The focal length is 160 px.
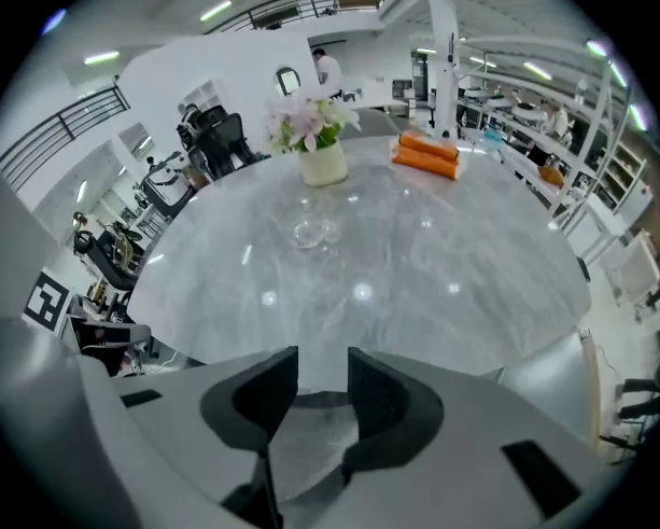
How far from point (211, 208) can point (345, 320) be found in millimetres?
533

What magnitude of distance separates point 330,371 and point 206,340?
0.192m

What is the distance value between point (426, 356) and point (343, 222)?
0.217m

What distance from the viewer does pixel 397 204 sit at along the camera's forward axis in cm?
26.4

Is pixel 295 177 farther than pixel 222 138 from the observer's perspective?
No

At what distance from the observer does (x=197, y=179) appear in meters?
2.760

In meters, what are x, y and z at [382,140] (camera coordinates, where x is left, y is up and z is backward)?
(-0.172, 0.403, -0.447)

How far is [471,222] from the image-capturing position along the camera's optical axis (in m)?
0.213

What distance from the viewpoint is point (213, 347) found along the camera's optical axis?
188mm

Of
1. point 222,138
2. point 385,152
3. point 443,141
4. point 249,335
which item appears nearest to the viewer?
point 249,335

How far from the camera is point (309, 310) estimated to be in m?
0.193

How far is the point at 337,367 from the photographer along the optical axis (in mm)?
152

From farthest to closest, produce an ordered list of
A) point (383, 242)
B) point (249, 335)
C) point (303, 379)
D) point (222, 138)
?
point (222, 138)
point (383, 242)
point (249, 335)
point (303, 379)

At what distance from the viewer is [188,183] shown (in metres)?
2.660

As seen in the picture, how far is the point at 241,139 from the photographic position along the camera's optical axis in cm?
133.9

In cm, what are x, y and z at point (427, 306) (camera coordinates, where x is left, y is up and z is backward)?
(-11.1, -4.7, -16.6)

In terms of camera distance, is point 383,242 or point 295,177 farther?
point 295,177

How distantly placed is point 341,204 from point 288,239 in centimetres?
11.8

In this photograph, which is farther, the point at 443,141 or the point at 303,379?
the point at 443,141

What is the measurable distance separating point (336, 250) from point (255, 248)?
149 mm

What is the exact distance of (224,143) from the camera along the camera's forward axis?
48.75 inches

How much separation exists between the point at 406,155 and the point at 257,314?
0.433 metres

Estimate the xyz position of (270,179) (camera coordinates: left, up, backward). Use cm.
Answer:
(17.2, 25.0, -43.1)
